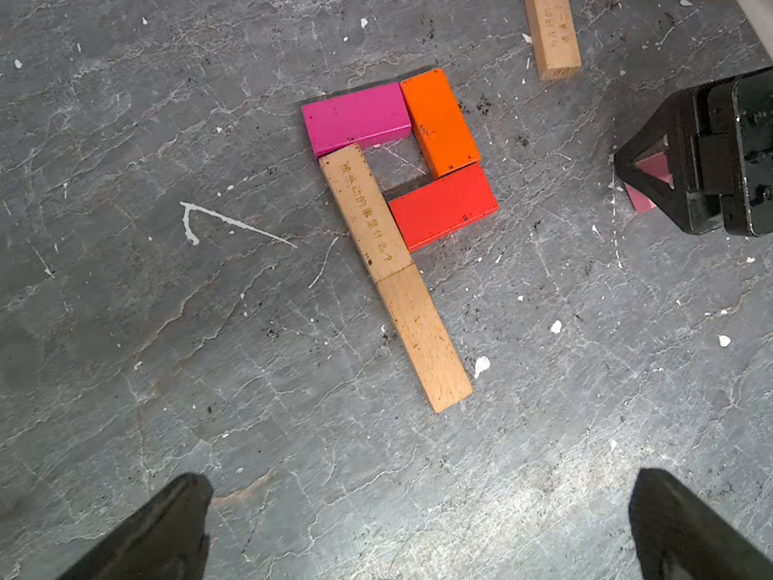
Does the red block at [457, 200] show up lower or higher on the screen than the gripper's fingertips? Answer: higher
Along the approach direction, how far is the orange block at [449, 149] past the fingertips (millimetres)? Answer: 208mm
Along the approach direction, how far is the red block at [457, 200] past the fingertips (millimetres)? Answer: 190mm
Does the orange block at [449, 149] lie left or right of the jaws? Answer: right
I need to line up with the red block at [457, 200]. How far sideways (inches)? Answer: right by 0.8in
